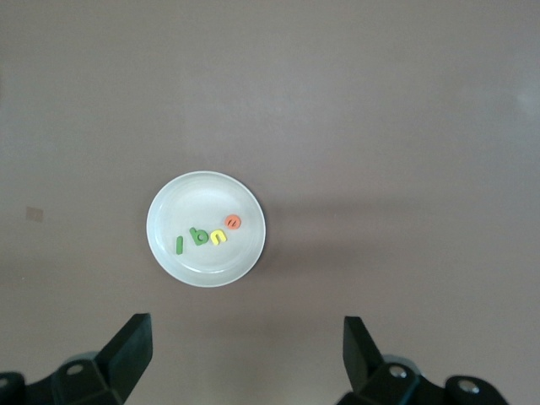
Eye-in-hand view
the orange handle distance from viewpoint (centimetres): No orange handle in this image.
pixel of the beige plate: (x=194, y=197)
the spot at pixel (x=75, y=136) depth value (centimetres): 54.8
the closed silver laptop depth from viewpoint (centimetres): Not in this picture.
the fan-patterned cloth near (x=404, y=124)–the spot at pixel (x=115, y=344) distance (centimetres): Not in this picture.
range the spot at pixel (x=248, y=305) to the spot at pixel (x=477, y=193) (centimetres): 44.0
